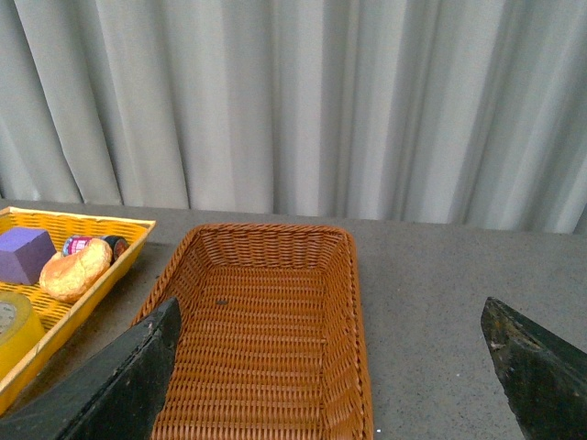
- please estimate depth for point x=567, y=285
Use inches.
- 21.0 in
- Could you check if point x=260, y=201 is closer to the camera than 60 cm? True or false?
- false
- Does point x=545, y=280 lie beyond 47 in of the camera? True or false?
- false
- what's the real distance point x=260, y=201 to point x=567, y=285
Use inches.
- 20.6 in
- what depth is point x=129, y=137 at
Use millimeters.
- 649 mm
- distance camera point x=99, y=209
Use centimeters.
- 73.7 cm
